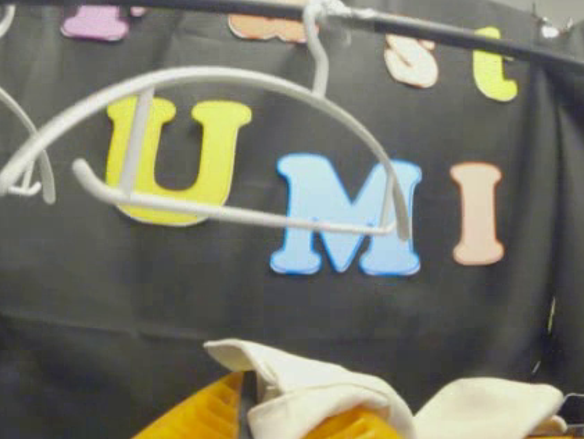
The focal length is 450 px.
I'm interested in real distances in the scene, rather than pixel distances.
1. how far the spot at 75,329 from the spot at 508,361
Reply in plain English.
It comes to 0.958 m.
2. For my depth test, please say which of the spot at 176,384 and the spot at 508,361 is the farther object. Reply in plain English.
That's the spot at 508,361.
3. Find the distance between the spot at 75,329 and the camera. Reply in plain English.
It's about 0.765 m away.
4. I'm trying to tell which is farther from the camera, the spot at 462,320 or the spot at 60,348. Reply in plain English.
It would be the spot at 462,320.
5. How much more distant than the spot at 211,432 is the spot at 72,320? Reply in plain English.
Roughly 0.661 m.
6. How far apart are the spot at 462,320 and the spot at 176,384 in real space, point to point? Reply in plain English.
It's about 0.625 m.
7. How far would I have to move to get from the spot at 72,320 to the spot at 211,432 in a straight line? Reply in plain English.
My estimate is 0.787 m.
